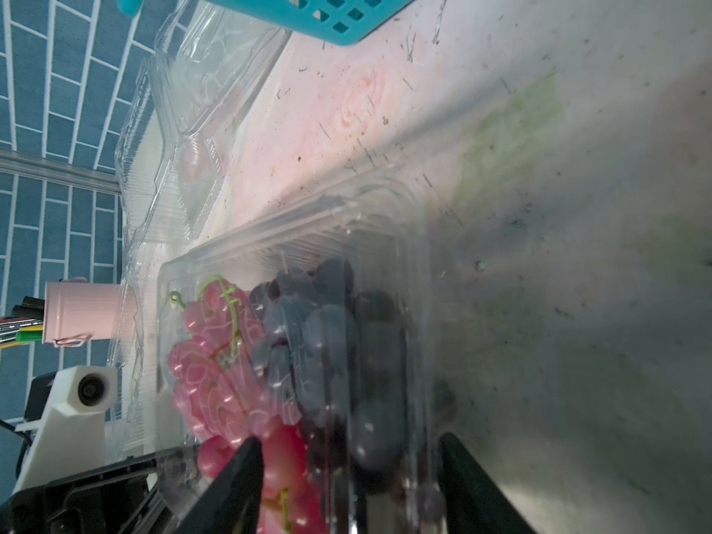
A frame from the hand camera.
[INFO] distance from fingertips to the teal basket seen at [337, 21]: 17.9 cm
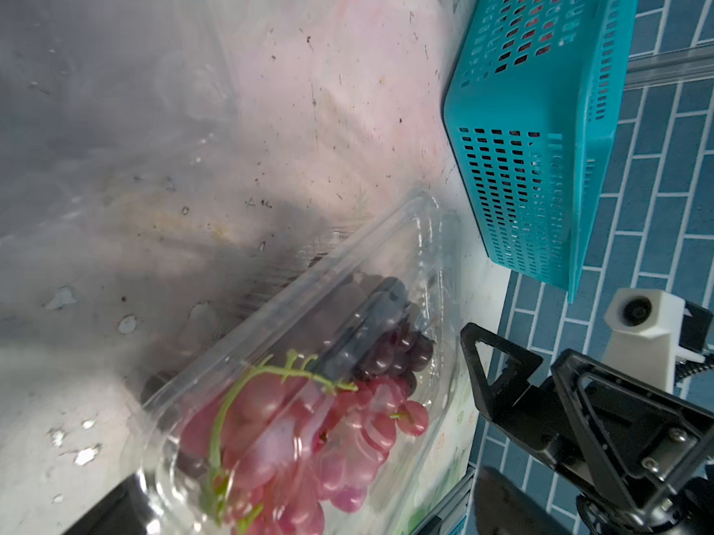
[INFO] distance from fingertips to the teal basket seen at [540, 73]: 27.0 cm
